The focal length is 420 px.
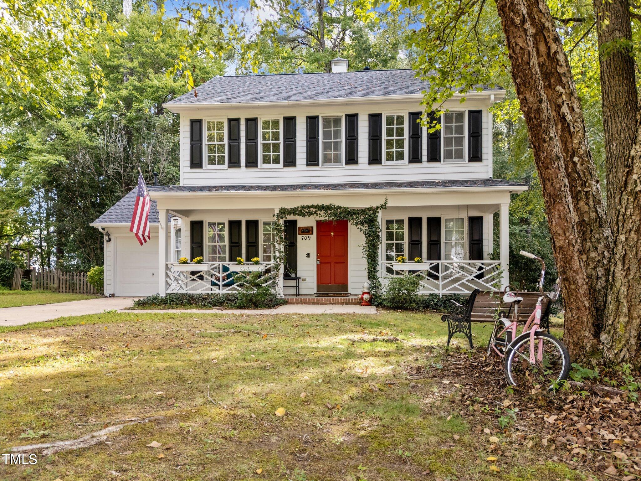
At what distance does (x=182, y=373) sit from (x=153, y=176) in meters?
16.6

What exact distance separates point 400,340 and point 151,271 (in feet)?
38.2

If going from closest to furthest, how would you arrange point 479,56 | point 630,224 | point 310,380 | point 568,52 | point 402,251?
point 630,224 → point 310,380 → point 479,56 → point 568,52 → point 402,251

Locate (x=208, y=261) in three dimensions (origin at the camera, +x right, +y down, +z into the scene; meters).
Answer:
(-3.51, 0.67, 13.18)

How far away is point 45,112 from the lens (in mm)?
20953

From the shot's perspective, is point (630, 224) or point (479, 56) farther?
point (479, 56)

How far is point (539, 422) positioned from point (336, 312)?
263 inches

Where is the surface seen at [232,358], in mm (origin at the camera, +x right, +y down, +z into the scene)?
(-1174, 1581, 5621)

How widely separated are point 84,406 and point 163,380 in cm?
91

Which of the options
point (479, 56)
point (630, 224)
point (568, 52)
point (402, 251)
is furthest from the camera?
point (402, 251)

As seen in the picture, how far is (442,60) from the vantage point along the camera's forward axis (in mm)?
7020

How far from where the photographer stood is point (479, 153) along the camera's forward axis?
12.7 metres

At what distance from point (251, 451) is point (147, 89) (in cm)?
2278

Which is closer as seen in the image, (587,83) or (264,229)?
(587,83)

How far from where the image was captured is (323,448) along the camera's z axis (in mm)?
3119

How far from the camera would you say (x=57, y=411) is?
3713mm

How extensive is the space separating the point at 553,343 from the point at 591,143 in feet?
40.1

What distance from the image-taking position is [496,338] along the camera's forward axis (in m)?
4.90

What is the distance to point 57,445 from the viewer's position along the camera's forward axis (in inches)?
121

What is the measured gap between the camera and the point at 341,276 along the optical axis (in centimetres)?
1334

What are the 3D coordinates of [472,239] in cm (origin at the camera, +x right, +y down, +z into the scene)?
(463, -2, 1277)

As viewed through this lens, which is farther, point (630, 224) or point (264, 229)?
point (264, 229)

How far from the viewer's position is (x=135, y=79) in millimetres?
21984
